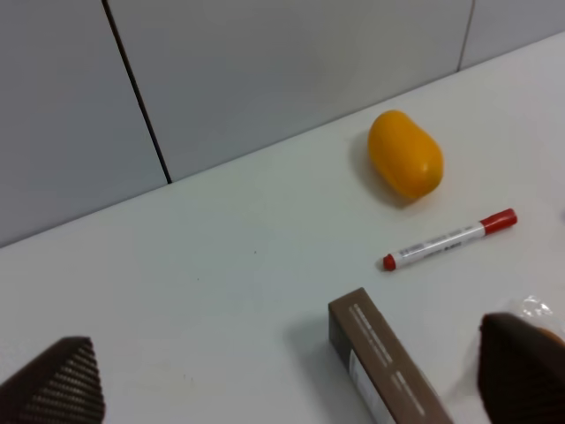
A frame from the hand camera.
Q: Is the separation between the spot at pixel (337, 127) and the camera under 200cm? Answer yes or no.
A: yes
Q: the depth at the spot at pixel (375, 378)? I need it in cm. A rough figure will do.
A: 38cm
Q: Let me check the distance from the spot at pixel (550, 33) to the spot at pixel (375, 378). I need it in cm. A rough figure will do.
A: 59cm
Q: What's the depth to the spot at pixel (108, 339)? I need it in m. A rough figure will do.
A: 0.48m
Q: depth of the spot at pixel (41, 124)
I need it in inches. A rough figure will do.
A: 19in
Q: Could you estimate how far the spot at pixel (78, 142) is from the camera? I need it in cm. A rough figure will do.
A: 51cm
